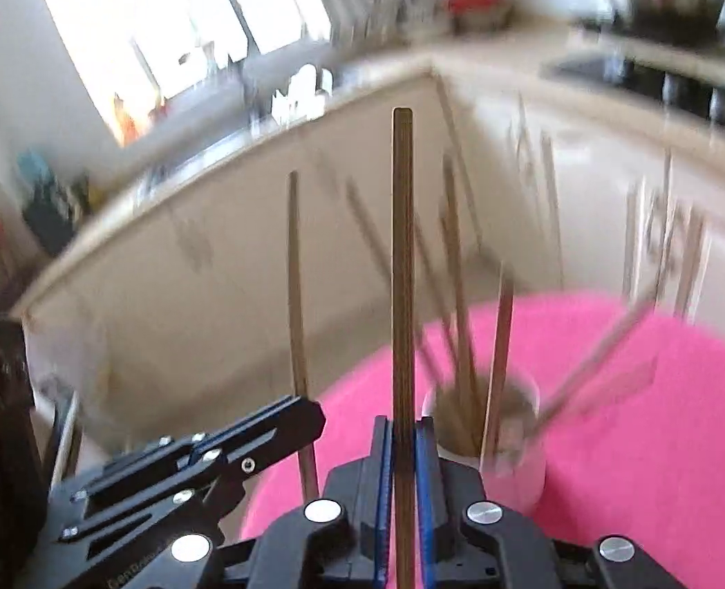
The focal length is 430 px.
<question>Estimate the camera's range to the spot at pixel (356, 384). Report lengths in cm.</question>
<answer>around 44.8 centimetres</answer>
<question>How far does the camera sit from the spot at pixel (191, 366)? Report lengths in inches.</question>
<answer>around 54.9 inches</answer>
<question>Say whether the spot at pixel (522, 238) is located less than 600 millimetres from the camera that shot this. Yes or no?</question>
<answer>no</answer>
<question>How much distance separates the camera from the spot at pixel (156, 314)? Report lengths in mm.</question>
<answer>around 1246 millimetres</answer>
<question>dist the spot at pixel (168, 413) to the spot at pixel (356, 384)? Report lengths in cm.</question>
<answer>around 131.0 centimetres</answer>
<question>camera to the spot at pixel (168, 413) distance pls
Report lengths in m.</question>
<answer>around 1.469 metres</answer>
